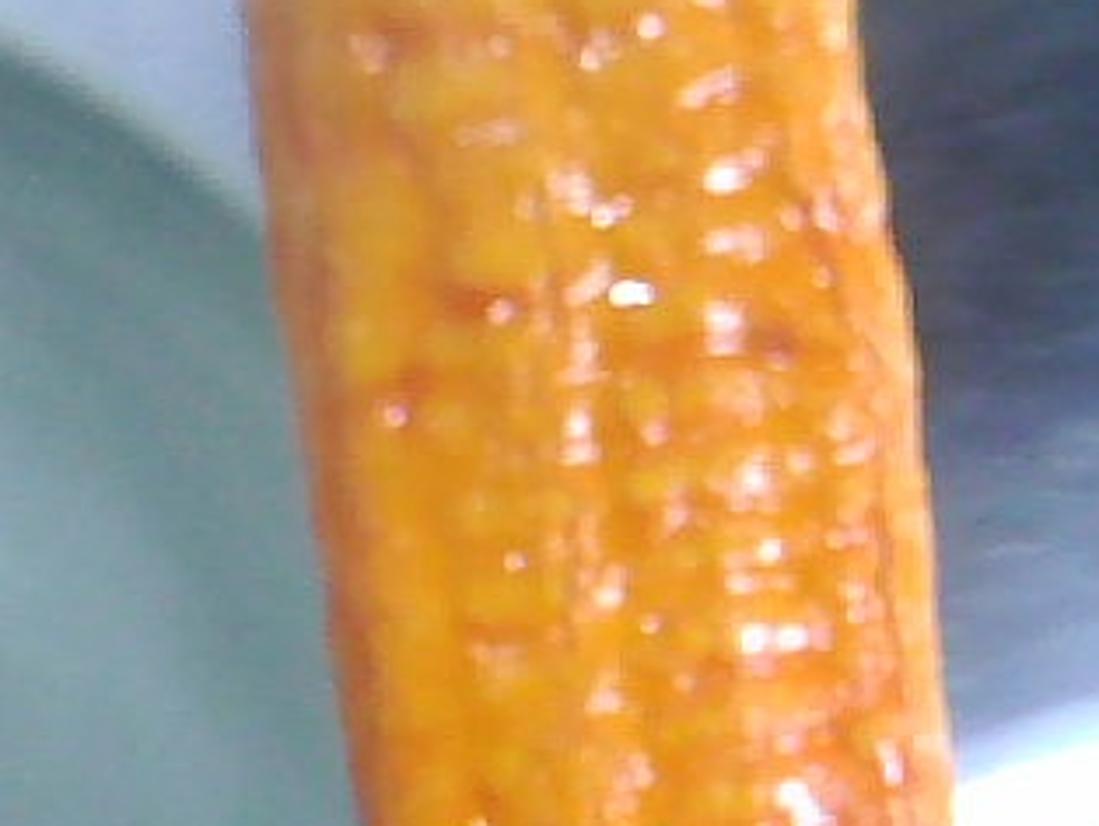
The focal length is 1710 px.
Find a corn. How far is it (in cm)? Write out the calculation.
Pixel: (593, 295)
Edge pixels: (347, 721), (937, 644)
Apparent size = sqrt((937 - 347)^2 + (721 - 644)^2) = 595 px
Actual size ≈ 3.0 cm
Depth = focal length * actual size / apparent size = 1710 * 3.0 / 595 = 8.6 cm
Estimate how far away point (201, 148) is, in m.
0.164
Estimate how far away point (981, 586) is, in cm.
17.1
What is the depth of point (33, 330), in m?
0.177
